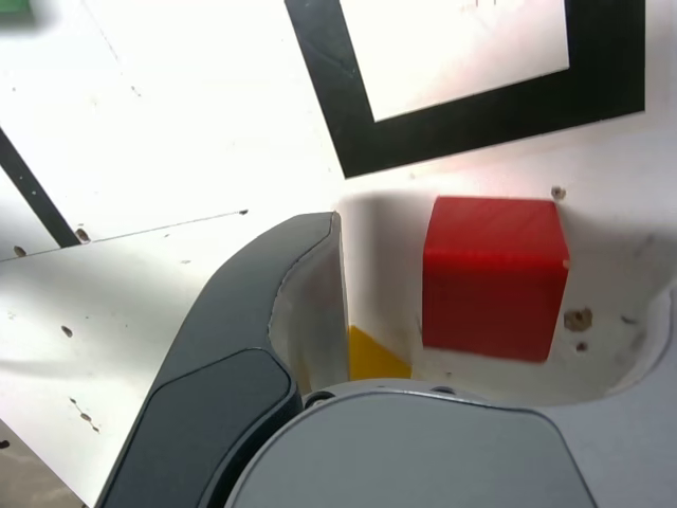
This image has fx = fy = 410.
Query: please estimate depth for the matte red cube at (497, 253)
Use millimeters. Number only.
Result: 118
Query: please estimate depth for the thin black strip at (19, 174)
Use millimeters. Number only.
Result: 222
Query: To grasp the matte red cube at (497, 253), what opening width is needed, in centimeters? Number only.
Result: 3.9
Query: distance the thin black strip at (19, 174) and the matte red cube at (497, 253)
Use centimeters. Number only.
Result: 24.5
